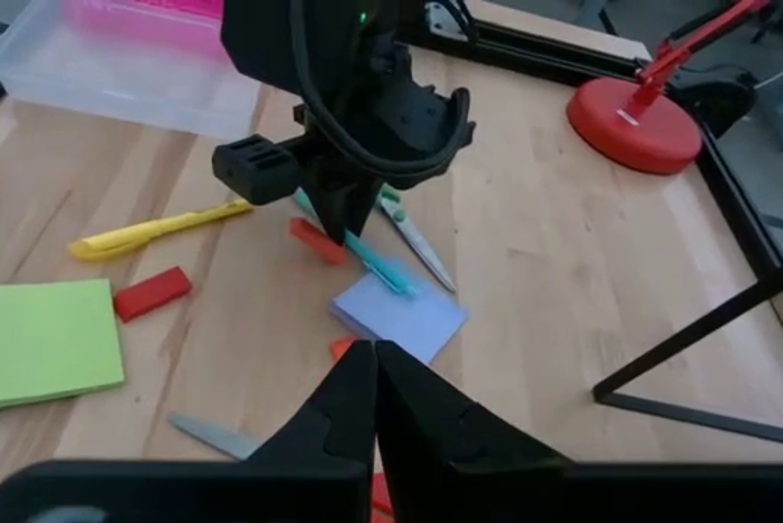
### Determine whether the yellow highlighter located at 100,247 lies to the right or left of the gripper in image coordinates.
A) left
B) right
A

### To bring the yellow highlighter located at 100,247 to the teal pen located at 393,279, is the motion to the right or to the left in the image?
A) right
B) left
A

